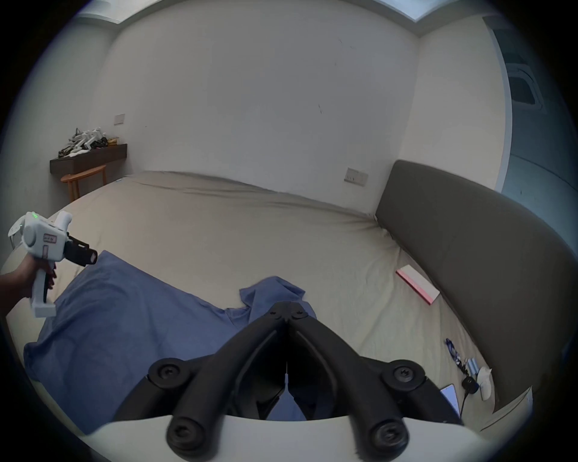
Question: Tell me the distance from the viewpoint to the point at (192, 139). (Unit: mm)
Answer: 1005 millimeters

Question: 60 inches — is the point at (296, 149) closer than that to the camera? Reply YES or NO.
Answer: YES

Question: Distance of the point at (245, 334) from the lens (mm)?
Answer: 72 millimeters

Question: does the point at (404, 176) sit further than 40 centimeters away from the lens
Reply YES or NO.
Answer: YES

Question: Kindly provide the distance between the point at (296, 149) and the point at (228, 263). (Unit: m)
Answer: 0.917 meters

